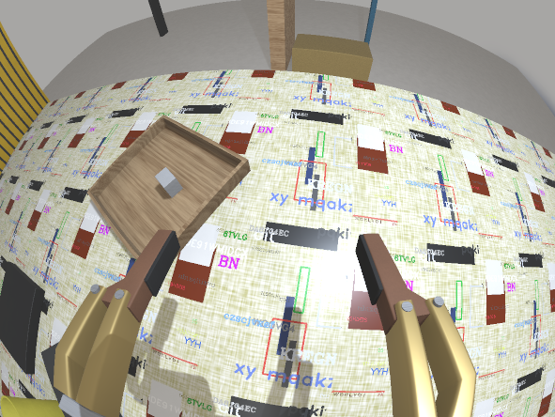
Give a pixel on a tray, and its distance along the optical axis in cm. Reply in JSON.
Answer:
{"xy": [149, 201], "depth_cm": 26.9}

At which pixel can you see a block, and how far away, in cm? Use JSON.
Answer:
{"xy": [168, 182], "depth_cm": 25.0}

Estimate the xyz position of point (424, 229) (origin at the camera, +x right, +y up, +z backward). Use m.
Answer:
(0.176, -0.025, -0.240)

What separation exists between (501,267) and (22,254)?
2.564 feet

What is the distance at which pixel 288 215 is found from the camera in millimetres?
256

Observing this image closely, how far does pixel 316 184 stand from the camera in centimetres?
27.3

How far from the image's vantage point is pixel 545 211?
0.233 metres

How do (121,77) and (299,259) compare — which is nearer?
(299,259)

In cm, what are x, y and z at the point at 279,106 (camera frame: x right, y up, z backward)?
(0.3, 15.9, -34.0)

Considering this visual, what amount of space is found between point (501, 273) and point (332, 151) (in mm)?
295

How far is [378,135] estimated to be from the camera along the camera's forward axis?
307mm

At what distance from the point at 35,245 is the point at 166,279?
30.7 centimetres

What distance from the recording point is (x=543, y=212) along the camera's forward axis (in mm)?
233

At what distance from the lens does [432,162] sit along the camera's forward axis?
0.932 feet

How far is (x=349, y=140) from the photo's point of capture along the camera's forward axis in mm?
303

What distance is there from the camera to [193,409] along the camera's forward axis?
163 millimetres

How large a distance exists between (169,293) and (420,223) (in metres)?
0.297

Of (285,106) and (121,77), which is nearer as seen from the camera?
(285,106)
